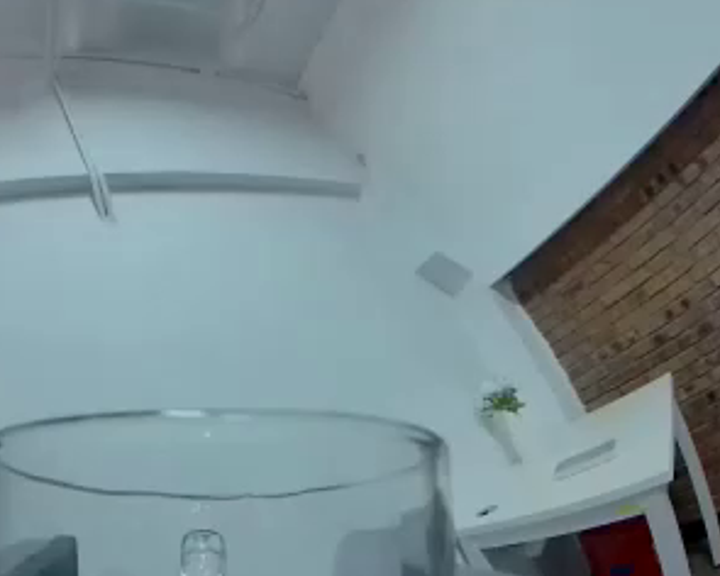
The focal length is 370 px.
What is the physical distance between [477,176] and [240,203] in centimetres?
102.6

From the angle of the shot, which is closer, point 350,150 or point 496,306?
point 496,306

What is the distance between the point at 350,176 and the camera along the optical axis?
6.126 ft

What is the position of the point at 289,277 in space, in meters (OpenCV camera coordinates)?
(-0.231, -0.040, 1.237)

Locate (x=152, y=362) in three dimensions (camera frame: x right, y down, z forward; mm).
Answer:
(-479, 167, 757)

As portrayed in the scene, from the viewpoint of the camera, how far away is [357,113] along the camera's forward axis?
2.044m

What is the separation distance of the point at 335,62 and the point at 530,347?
5.851 ft

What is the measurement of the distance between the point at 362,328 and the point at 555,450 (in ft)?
2.675

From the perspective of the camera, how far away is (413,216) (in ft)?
5.758

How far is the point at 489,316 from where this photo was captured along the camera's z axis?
167.9cm

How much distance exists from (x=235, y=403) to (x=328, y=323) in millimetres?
457

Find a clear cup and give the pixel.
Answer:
(208,491)

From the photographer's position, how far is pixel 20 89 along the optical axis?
1.057m

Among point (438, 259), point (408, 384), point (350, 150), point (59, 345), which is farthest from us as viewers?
point (350, 150)

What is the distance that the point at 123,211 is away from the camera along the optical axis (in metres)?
1.014

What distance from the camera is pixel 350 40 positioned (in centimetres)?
199.7

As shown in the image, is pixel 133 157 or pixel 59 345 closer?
pixel 59 345

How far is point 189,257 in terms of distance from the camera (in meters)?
1.042
